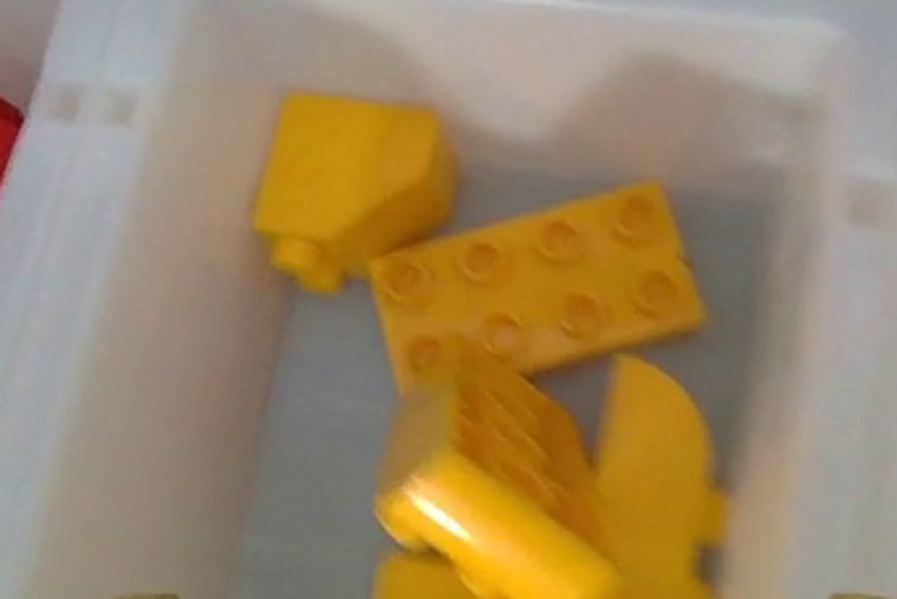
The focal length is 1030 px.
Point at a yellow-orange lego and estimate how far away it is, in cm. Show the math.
Location: (581, 281)
Edge pixels: (386, 332), (684, 252)
Span in the image = √((684 - 386)² + (332 - 252)²) = 309 px
Real span ≈ 6.3 cm
Distance from the camera = focal length · real span / span in the image = 1030 · 6.3 / 309 = 21.0 cm
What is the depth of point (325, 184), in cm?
19.5
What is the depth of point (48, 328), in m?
0.15
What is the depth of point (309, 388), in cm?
22.0
